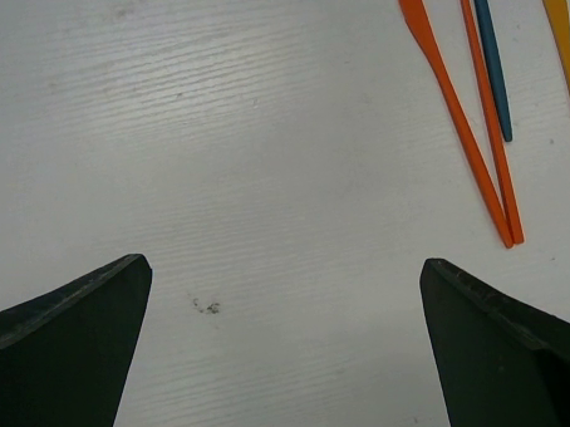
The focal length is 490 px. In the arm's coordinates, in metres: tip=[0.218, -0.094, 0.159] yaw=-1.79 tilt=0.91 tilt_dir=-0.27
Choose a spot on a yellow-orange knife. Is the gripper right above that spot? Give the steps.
Yellow-orange knife: pixel (554, 1)
Where the gripper would land: (278, 245)
Gap right in the image ≈ 0.167 m
Gap up in the image ≈ 0.150 m
Image right, in the arm's axes = (cos(yaw), sin(yaw)) = (cos(-1.79), sin(-1.79)) = (-0.217, -0.976)
Image up, in the arm's axes = (-sin(yaw), cos(yaw)) = (0.976, -0.217)
Move = gap right * image right + gap up * image up = 0.167 * (-0.217, -0.976) + 0.150 * (0.976, -0.217) = (0.110, -0.196) m
Goal = tip + move = (0.218, -0.094) + (0.110, -0.196) = (0.328, -0.290) m
Length of the move = sqrt(0.110^2 + (-0.196)^2) = 0.225 m
Lined up (within 0.02 m)? 0.225 >= 0.02, so no
